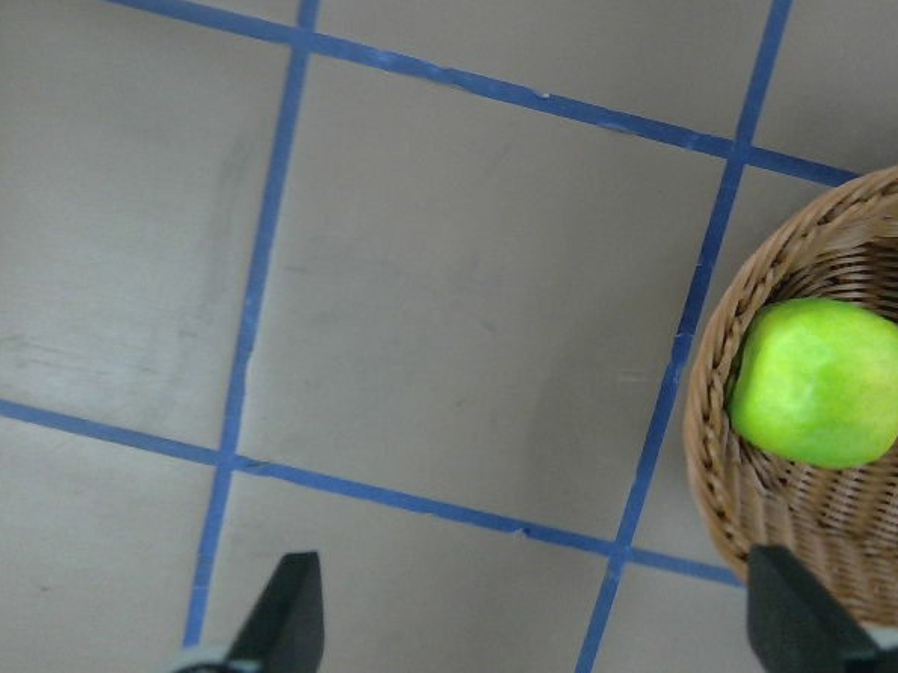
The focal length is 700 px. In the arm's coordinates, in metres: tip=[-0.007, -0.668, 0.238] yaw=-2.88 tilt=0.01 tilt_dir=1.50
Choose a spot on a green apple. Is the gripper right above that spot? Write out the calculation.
Green apple: at (823, 382)
Spot straight below the gripper: (501, 365)
Gap right in the image ~ 0.144 m
Gap up in the image ~ 0.004 m
Image right, in the arm's axes = (cos(yaw), sin(yaw)) = (cos(-2.88), sin(-2.88)) = (-0.966, -0.259)
Image up, in the arm's axes = (-sin(yaw), cos(yaw)) = (0.259, -0.966)
Move = gap right * image right + gap up * image up = 0.144 * (-0.966, -0.259) + 0.004 * (0.259, -0.966) = (-0.138, -0.041) m
Goal = tip + move = (-0.007, -0.668) + (-0.138, -0.041) = (-0.145, -0.709) m
Length of the move = sqrt((-0.138)**2 + (-0.041)**2) = 0.144 m
Lined up (within 0.02 m)? 0.144 >= 0.02, so no
